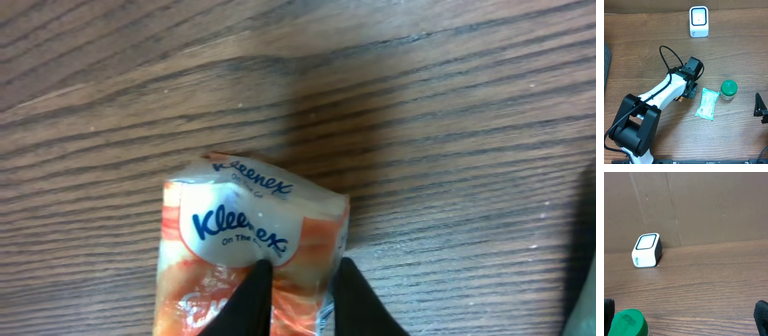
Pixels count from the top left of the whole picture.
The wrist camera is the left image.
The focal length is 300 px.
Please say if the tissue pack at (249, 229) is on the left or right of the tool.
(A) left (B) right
(A)
